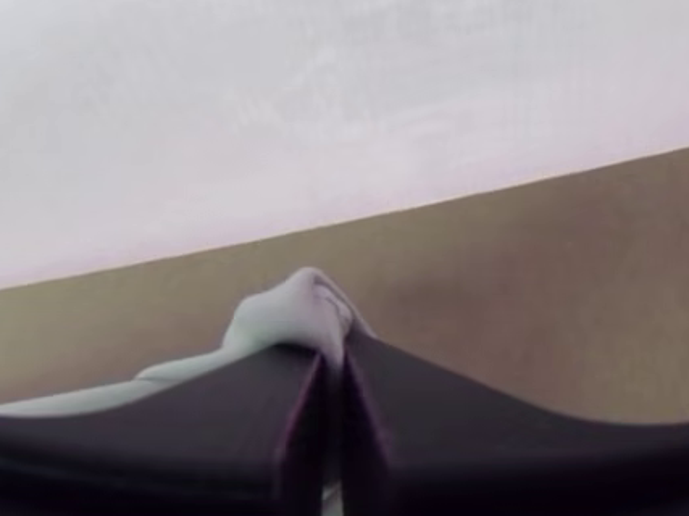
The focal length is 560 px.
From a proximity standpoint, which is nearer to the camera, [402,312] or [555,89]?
[402,312]

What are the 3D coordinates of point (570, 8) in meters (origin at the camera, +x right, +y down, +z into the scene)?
(0.086, -0.092, 0.182)

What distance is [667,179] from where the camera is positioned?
184 millimetres

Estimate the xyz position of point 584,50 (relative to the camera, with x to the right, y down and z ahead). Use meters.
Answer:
(0.097, -0.080, 0.195)

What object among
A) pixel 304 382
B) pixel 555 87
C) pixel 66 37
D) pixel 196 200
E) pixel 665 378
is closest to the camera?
pixel 304 382

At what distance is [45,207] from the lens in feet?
0.782

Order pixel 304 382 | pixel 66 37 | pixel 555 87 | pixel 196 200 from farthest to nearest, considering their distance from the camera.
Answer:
pixel 196 200 → pixel 555 87 → pixel 66 37 → pixel 304 382

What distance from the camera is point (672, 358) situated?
14.7 cm

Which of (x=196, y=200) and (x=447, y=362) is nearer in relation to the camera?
(x=447, y=362)

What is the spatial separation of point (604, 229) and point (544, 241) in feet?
0.073

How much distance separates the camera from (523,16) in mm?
184

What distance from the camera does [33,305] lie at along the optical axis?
0.231 m

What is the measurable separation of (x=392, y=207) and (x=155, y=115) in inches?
4.07

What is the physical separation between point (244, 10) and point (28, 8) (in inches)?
3.27

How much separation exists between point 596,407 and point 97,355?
0.180 m

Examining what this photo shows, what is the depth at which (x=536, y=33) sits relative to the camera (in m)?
0.189

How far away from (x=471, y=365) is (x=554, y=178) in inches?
3.22

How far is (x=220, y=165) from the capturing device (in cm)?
22.8

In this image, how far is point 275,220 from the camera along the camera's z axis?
9.36 inches

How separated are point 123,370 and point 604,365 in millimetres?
168

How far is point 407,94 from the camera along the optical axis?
0.679 ft

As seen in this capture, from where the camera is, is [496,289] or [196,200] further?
[196,200]

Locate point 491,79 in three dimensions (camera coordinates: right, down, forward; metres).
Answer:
(0.058, -0.069, 0.204)
